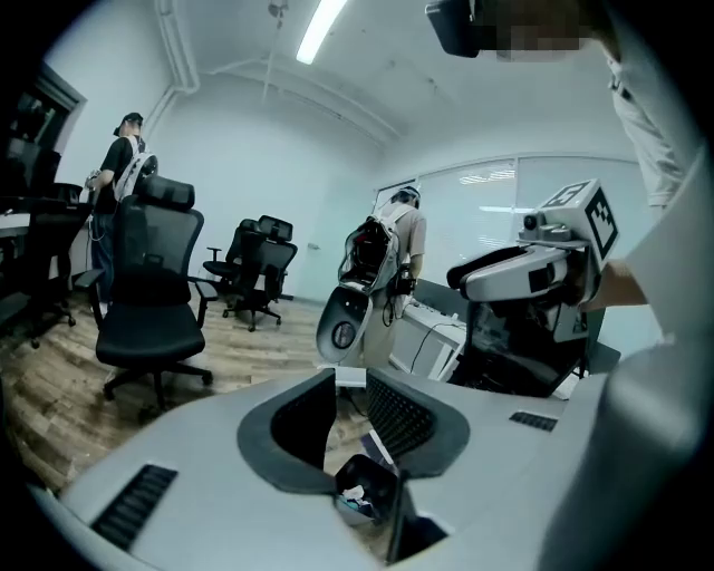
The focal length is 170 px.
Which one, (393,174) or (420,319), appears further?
(393,174)

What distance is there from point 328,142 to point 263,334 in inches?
124.01

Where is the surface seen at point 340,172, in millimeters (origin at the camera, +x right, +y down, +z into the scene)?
(-254, -2015, 2606)

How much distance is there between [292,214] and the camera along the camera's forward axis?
2.45m

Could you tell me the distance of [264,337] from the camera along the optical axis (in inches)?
60.50

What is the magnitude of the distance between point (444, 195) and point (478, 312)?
62.61 inches

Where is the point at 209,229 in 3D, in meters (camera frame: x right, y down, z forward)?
(-2.103, -0.839, 1.905)

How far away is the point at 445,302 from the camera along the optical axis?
4.657 ft

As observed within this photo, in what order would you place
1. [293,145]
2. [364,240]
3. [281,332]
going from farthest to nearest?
[293,145] > [281,332] > [364,240]

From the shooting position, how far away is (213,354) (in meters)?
1.03

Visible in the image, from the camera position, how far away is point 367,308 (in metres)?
0.80

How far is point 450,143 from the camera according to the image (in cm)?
158.3

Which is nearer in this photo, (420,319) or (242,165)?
(420,319)

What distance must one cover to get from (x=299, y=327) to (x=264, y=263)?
91.3cm

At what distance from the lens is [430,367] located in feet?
3.02

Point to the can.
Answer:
(367, 491)

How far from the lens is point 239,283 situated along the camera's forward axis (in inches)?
56.68

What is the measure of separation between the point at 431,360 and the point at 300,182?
9.515ft
